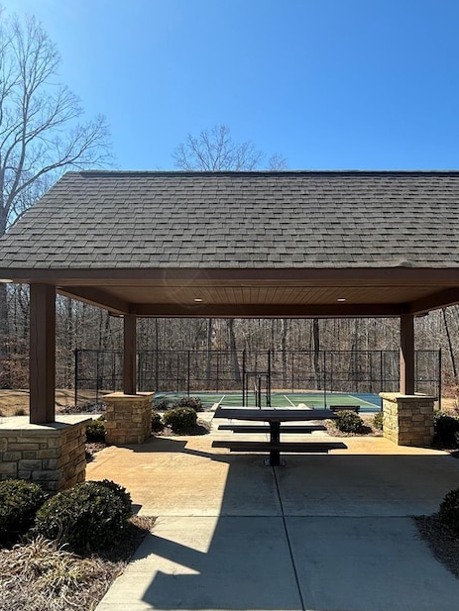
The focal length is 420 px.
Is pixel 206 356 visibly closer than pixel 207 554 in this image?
No

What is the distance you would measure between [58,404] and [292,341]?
18.0 meters

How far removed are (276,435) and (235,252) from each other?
3219 millimetres

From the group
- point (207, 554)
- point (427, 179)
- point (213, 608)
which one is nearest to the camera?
point (213, 608)

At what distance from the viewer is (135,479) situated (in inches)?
238

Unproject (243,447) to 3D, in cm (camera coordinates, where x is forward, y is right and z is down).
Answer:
(651, 23, 227)

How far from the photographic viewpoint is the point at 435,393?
1916 centimetres

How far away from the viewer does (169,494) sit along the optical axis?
17.7 feet

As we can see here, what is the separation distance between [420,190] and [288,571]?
6.16 m

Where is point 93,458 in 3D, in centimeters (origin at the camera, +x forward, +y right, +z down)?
(730, -240, 273)

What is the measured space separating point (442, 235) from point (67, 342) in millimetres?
21389

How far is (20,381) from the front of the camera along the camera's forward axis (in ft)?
66.4

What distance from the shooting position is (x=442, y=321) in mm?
25995

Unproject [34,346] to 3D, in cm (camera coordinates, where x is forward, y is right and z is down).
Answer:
(504, -230, 49)

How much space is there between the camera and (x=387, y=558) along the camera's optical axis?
3.54m

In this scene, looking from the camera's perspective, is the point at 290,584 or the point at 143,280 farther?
the point at 143,280

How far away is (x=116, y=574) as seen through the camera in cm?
333

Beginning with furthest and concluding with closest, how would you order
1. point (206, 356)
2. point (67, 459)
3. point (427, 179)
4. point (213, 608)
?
point (206, 356) → point (427, 179) → point (67, 459) → point (213, 608)

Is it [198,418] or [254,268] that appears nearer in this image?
[254,268]

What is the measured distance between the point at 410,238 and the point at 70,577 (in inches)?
210

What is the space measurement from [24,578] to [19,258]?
133 inches

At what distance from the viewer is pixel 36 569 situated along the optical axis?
10.8 ft

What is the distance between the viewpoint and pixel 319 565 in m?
3.40
